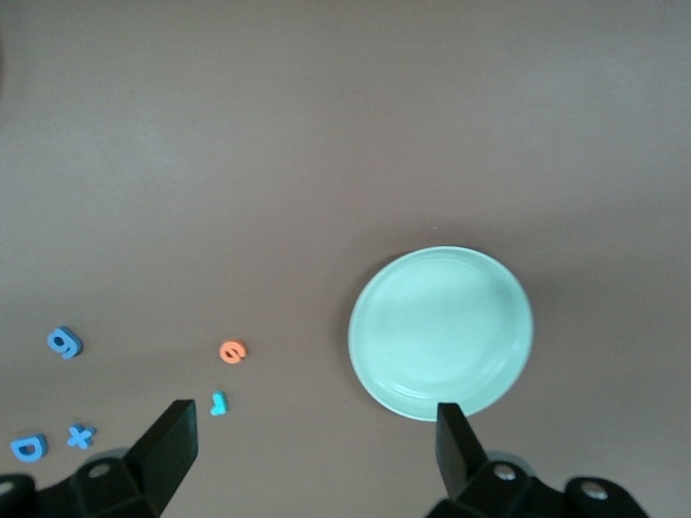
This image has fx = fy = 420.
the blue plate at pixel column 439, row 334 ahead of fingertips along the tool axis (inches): 11.8
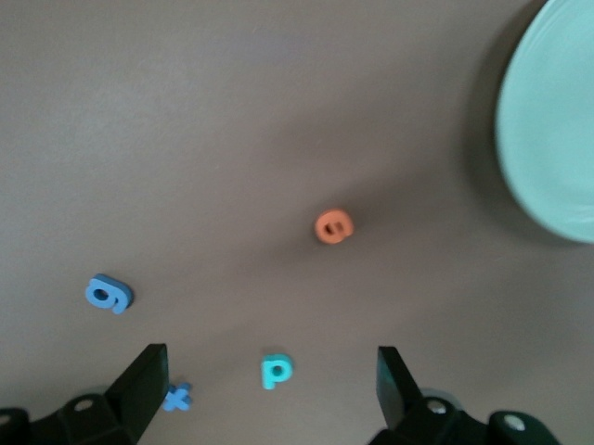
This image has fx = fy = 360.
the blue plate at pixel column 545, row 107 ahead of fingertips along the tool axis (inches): 4.1
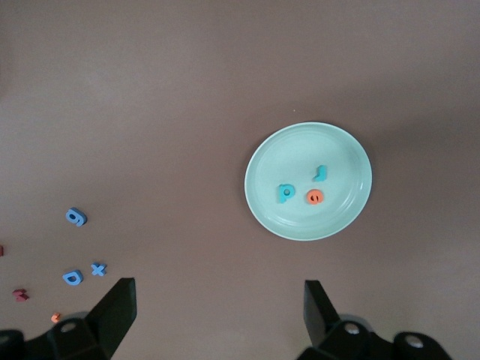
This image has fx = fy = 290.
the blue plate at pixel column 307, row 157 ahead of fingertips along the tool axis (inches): 12.0
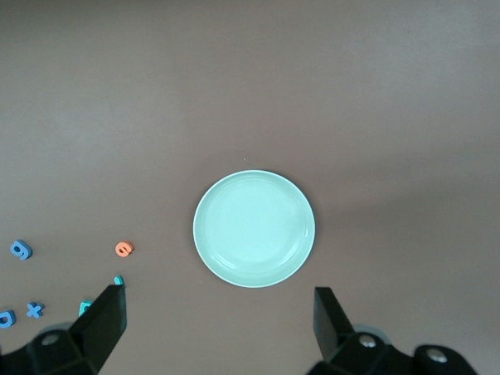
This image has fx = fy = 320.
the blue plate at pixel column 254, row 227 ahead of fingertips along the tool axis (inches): 14.7
